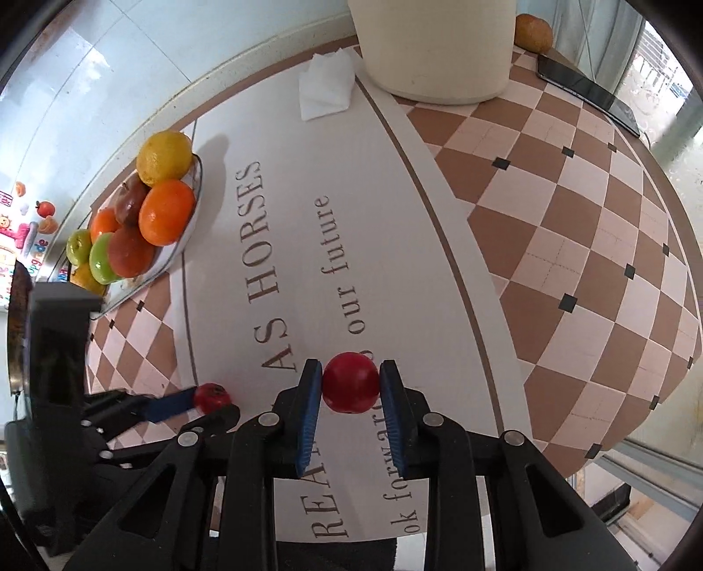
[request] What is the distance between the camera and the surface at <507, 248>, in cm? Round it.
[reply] 16 centimetres.
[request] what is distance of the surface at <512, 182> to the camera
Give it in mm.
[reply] 170 millimetres, roughly.
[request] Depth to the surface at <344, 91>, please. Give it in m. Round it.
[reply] Depth: 0.21 metres.
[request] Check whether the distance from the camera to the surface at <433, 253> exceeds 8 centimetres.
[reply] yes
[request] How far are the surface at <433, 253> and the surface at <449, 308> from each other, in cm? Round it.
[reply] Best guess: 4 centimetres.
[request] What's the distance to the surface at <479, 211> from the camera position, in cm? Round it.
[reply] About 17 centimetres.
